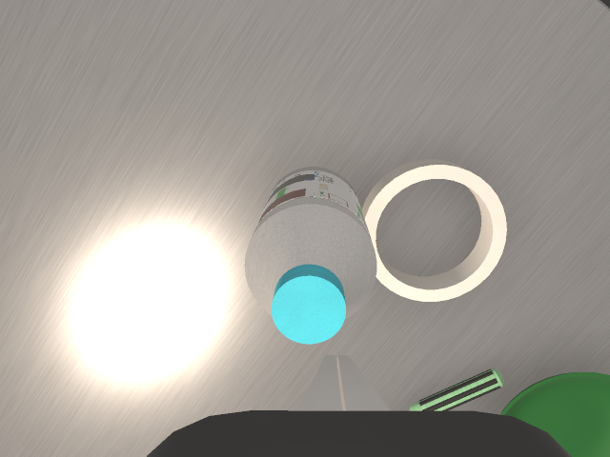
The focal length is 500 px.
Operator: How much distance separates the camera from the surface at (x=585, y=352)?
Robot: 376 mm.
Operator: depth from camera for the screwdriver @ (x=460, y=392)
Robot: 375 mm.
Operator: What is the depth value of the bottle @ (x=311, y=255)?
Robot: 218 mm.
Operator: Can you tell how far the bowl @ (x=590, y=415) is from the camera?
Robot: 387 mm.
